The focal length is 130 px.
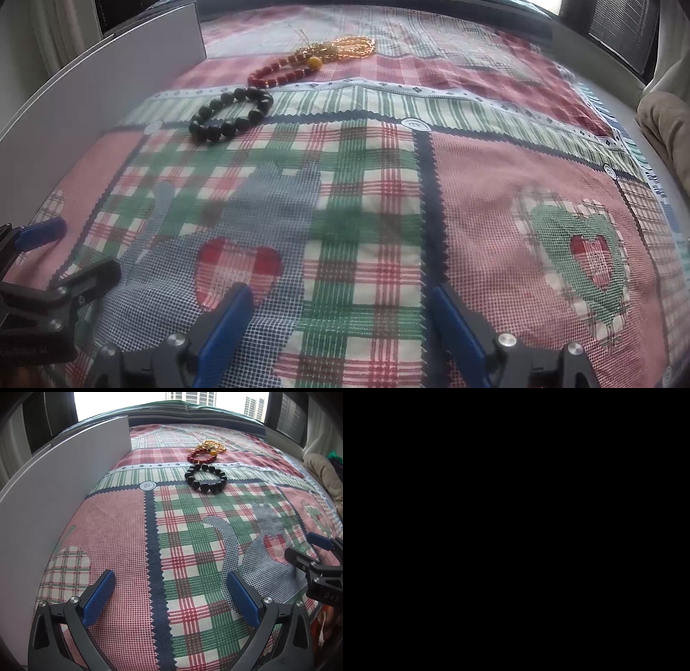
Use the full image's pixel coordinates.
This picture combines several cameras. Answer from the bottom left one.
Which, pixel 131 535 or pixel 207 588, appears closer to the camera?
pixel 207 588

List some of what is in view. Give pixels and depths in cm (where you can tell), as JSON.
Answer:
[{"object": "plaid cloth", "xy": [182, 542], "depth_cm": 12.8}, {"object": "black bead bracelet", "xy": [205, 478]}, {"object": "tall white board", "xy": [54, 488]}, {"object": "red bead bracelet", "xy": [201, 456]}]

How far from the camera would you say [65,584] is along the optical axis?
0.312 feet

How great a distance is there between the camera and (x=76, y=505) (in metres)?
0.152

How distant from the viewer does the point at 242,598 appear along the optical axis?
0.074 meters

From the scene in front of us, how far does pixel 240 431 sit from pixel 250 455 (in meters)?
0.387

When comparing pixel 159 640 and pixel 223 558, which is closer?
pixel 159 640

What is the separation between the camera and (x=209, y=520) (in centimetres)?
14.4

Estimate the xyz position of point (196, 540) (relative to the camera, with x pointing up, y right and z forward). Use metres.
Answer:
(-0.007, 0.025, 0.128)

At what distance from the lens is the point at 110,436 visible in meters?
0.178

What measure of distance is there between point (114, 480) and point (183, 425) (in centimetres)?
49.1

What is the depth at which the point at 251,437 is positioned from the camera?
17.85 inches

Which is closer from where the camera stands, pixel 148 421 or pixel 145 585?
pixel 145 585

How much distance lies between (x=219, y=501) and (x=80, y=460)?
204 mm

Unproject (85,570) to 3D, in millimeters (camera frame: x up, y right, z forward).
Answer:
(-36, -83, 106)

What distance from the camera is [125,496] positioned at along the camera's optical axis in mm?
166

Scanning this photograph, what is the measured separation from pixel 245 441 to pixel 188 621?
0.646 metres

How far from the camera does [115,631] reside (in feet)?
0.249
